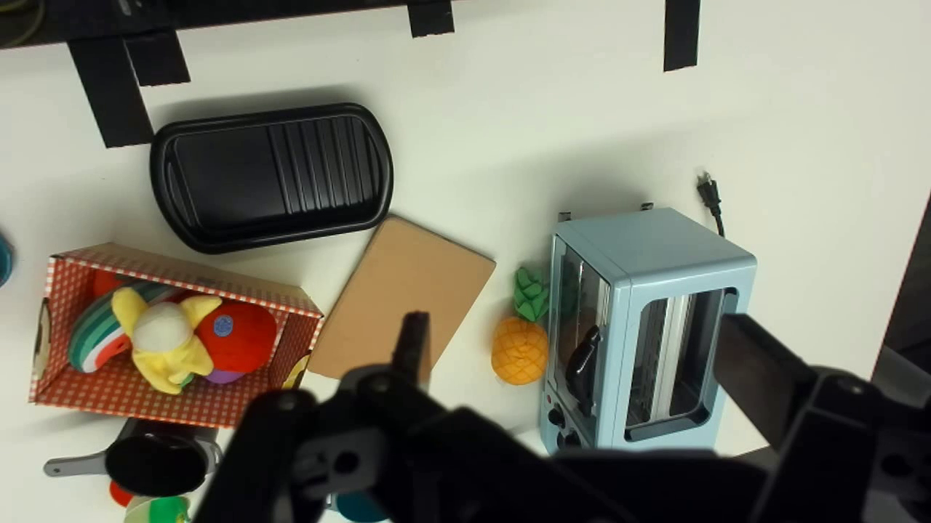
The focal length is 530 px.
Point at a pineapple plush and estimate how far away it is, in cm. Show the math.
Location: (518, 346)
Edge pixels: (516, 384), (528, 271)
Apparent size = sqrt((528 - 516)^2 + (384 - 271)^2) = 114 px
Real size: about 16.3 cm
Distance from the camera = focal length * real size / apparent size = 530 * 16.3 / 114 = 75.8 cm
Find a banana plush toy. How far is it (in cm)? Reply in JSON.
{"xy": [169, 353], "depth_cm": 54.1}
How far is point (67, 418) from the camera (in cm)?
69.2
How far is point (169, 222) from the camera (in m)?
0.59
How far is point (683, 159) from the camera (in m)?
0.78
